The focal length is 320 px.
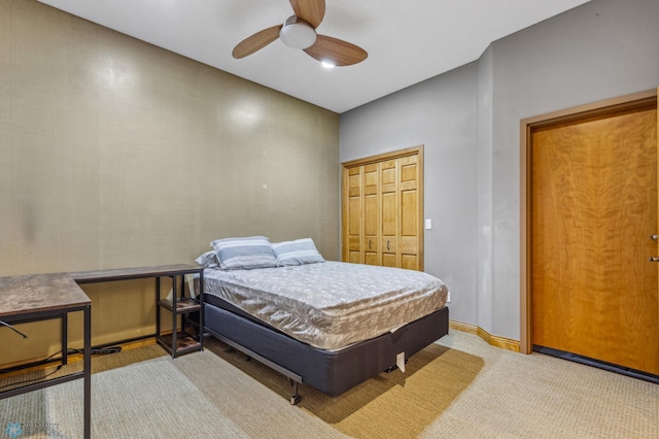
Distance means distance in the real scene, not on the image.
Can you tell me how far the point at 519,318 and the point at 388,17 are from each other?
2956 millimetres

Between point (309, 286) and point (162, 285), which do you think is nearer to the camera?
point (309, 286)

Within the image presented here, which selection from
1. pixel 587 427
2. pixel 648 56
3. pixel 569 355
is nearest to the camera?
pixel 587 427

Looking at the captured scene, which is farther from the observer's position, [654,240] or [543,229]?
[543,229]

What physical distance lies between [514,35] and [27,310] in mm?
4093

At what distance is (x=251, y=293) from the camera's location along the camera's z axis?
8.32ft

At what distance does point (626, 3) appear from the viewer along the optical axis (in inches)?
96.3

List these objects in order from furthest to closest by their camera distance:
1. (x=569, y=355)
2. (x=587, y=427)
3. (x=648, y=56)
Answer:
1. (x=569, y=355)
2. (x=648, y=56)
3. (x=587, y=427)

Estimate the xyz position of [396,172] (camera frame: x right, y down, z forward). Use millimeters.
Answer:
(909, -632, 4301)

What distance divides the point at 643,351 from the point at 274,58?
4.18m

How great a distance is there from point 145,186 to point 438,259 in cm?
328

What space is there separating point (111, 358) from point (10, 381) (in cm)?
62

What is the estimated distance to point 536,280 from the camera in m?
3.00

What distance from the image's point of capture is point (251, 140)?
4.00 metres

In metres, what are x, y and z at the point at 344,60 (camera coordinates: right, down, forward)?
(0.13, -1.41, 2.82)

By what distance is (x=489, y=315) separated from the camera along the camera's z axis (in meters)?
3.18

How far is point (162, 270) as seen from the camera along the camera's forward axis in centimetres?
282

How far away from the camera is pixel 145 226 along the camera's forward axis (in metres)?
3.13

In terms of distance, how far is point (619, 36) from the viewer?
2.48 meters

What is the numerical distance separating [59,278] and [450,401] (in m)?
2.84

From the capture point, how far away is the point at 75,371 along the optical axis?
249 centimetres

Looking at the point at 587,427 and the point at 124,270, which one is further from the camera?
the point at 124,270

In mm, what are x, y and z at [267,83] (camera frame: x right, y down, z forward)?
(-793, -1725, 4062)
